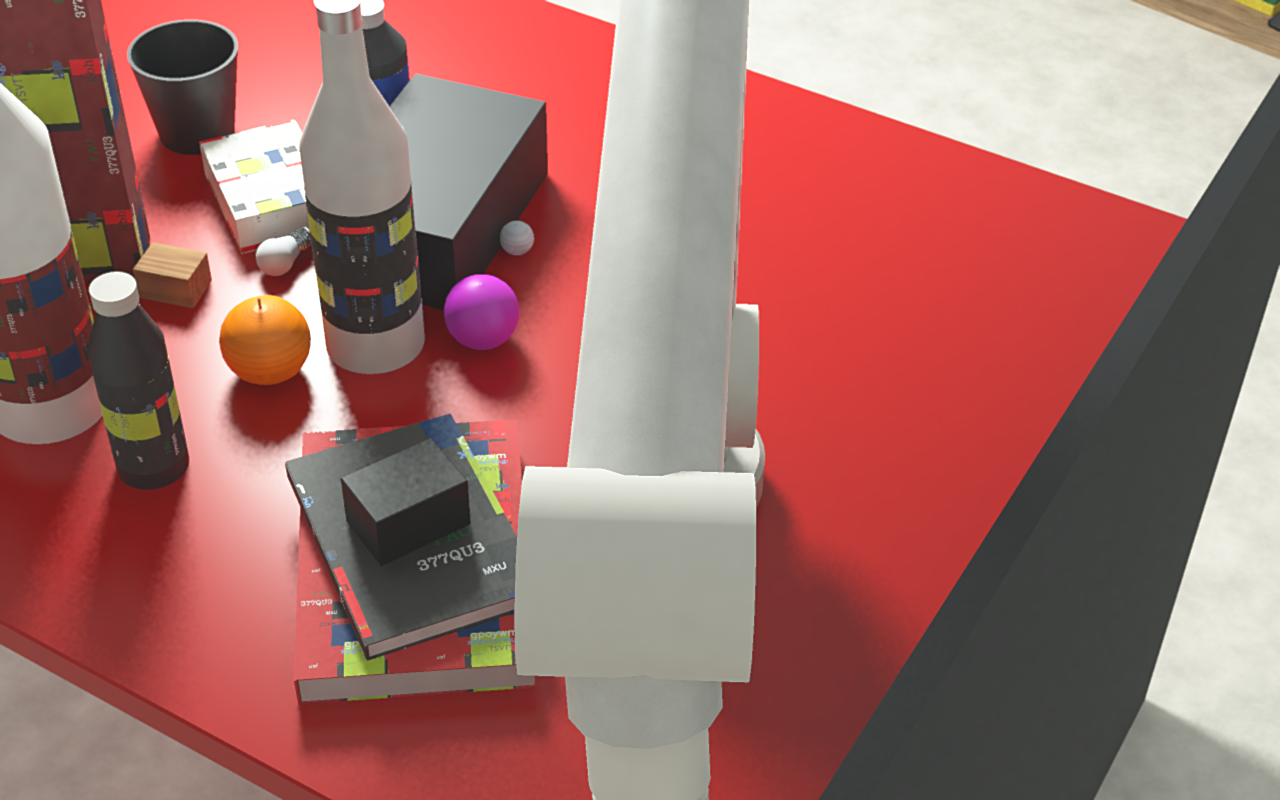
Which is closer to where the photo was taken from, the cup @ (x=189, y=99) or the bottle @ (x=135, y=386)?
Looks like the bottle.
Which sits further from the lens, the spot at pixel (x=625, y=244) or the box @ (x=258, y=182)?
It would be the box @ (x=258, y=182).
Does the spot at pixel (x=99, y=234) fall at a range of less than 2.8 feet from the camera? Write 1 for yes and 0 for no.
0
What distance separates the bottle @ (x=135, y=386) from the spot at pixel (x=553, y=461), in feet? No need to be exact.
1 foot
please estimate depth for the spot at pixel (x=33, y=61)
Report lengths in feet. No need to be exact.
The depth is 5 feet.
